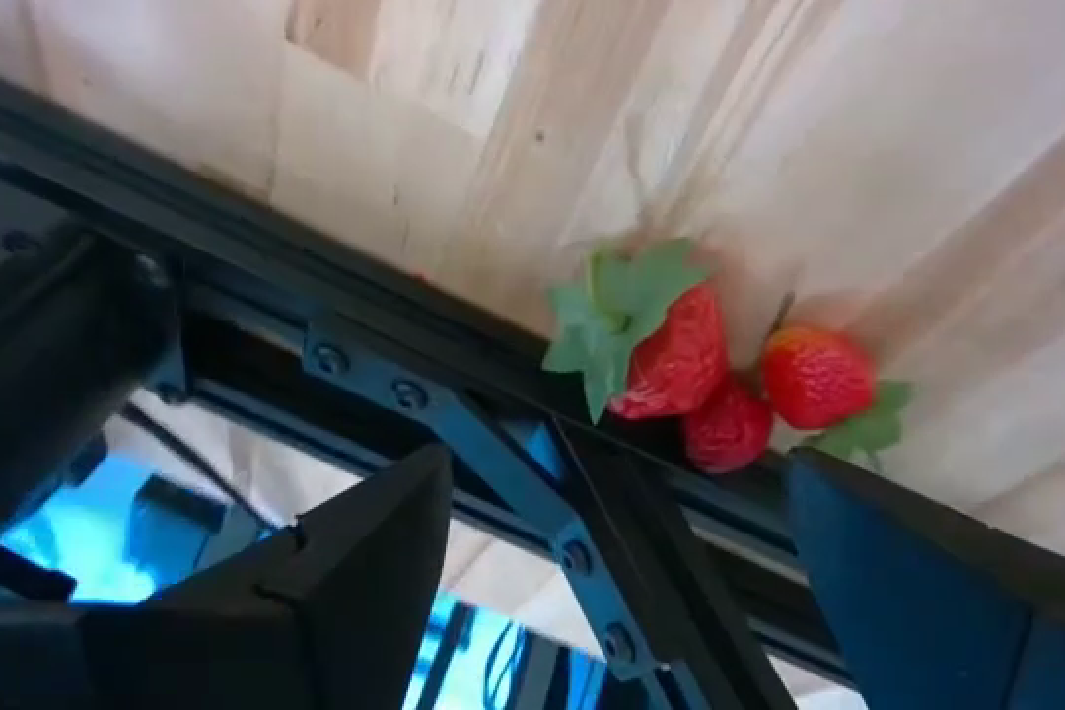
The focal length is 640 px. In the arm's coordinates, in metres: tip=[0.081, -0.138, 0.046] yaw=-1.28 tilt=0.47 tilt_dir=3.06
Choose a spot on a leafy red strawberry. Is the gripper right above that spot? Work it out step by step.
Leafy red strawberry: pixel (641, 342)
Going straight down, the gripper lands at: (637, 351)
Error right in the picture ~ 0.001 m
Error up in the picture ~ 0.001 m
Picture right, in the arm's axes = (cos(yaw), sin(yaw)) = (cos(-1.28), sin(-1.28)) = (0.287, -0.958)
Picture up, in the arm's axes = (-sin(yaw), cos(yaw)) = (0.958, 0.287)
Move = error right * picture right + error up * picture up = 0.001 * (0.287, -0.958) + 0.001 * (0.958, 0.287) = (0.001, -0.001) m
Goal = tip + move = (0.081, -0.138) + (0.001, -0.001) = (0.082, -0.139) m
Distance to move = sqrt(0.001**2 + (-0.001)**2) = 0.001 m
Lined up (within 0.02 m)? 0.001 < 0.02, so yes
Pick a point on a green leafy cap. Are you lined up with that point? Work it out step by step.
Green leafy cap: pixel (610, 306)
Going straight down, the gripper lands at: (637, 351)
Error right in the picture ~ -0.006 m
Error up in the picture ~ 0.004 m
Picture right, in the arm's axes = (cos(yaw), sin(yaw)) = (cos(-1.28), sin(-1.28)) = (0.287, -0.958)
Picture up, in the arm's axes = (-sin(yaw), cos(yaw)) = (0.958, 0.287)
Move = error right * picture right + error up * picture up = -0.006 * (0.287, -0.958) + 0.004 * (0.958, 0.287) = (0.002, 0.007) m
Goal = tip + move = (0.081, -0.138) + (0.002, 0.007) = (0.083, -0.131) m
Distance to move = sqrt(0.002**2 + 0.007**2) = 0.007 m
Lined up (within 0.02 m)? 0.007 < 0.02, so yes
